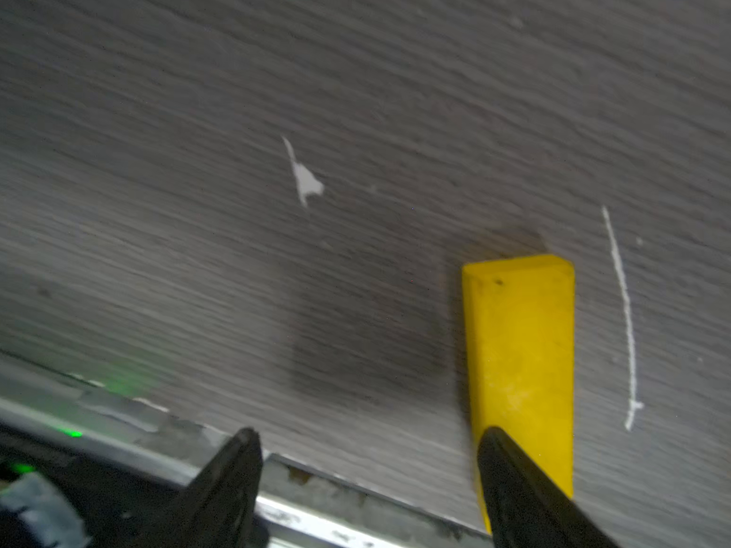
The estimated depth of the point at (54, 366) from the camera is 12.3 centimetres.
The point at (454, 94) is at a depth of 9.2 centimetres.
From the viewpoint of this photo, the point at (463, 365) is 11.5 centimetres away.
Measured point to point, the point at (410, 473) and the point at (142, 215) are 13.3 centimetres apart.
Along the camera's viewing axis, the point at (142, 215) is 10.6 centimetres out.
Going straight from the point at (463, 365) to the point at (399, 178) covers 6.6 centimetres.
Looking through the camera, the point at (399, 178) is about 9.9 centimetres away.
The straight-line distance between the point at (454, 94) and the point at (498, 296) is 5.6 centimetres.
